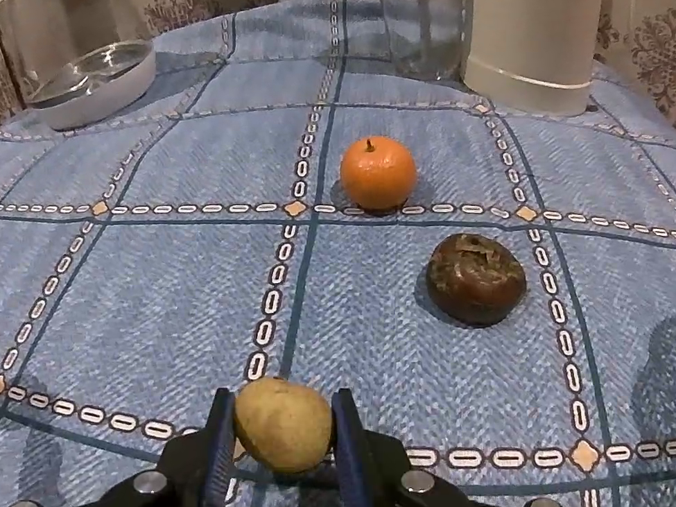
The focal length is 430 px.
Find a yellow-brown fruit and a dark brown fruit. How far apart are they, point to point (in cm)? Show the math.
Yellow-brown fruit: at (282, 428), depth ≈ 10.7 cm
Dark brown fruit: at (475, 279), depth ≈ 15.3 cm
Gap in the image plane ≈ 8.6 cm
Depth gap = 15.3 - 10.7 = 4.6 cm
Distance = √(gap in the image plane² + depth gap²) = √(8.6² + 4.6²) = 9.8 cm
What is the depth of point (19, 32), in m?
0.34
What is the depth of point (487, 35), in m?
0.27
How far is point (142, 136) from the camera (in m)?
0.31
